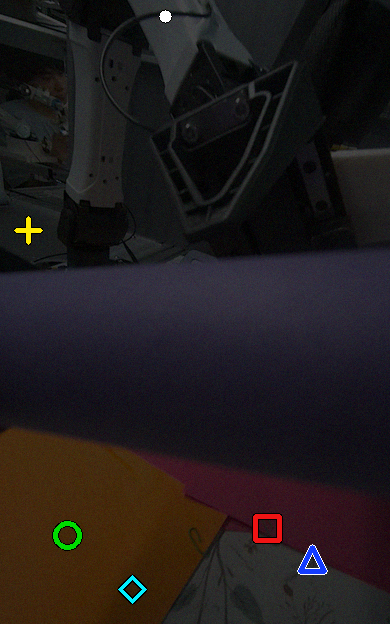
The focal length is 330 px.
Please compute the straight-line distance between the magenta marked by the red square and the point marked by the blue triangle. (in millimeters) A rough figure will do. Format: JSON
{"answer_mm": 40}
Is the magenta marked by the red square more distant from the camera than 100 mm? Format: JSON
{"answer": true}
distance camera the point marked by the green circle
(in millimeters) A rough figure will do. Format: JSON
{"answer_mm": 240}
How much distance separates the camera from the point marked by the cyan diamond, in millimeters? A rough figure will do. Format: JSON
{"answer_mm": 213}
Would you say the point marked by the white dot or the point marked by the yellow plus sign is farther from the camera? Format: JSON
{"answer": "point marked by the yellow plus sign"}
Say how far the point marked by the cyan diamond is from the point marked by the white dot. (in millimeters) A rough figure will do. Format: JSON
{"answer_mm": 453}
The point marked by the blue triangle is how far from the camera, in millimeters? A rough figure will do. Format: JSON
{"answer_mm": 239}
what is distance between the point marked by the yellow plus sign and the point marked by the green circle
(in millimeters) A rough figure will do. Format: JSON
{"answer_mm": 691}
